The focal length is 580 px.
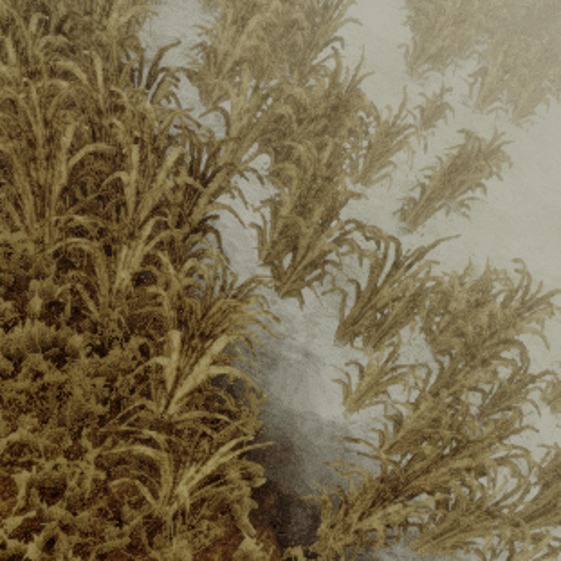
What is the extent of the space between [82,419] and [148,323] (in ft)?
3.11

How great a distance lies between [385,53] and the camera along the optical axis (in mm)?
11828

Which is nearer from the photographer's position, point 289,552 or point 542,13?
point 289,552

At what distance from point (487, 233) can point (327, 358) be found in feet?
15.0

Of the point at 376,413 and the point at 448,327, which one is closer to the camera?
the point at 376,413

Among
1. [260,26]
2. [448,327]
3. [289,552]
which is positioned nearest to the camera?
[289,552]

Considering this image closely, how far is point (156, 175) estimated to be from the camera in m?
5.27

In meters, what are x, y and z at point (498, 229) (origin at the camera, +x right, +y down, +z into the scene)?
(3.80, -0.85, 9.64)

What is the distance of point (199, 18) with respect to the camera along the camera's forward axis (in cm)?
956

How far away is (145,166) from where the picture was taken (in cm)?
518

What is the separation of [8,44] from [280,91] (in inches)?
100

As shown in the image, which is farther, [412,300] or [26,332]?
[412,300]

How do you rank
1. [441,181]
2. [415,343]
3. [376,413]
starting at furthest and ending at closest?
[441,181] → [415,343] → [376,413]

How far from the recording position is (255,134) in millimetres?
6742

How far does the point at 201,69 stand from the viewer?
779cm

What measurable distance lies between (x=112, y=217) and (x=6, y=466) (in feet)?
7.66

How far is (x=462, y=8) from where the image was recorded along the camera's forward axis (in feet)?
34.0

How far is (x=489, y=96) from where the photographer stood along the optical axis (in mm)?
10513

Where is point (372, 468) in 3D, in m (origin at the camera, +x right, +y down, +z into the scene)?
(0.95, 1.91, 5.60)

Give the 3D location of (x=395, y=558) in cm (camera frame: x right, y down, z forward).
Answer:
(109, 263, 507)

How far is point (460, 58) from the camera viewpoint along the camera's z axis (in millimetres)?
11683

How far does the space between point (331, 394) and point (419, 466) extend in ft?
6.76

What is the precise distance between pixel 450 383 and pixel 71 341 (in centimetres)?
350
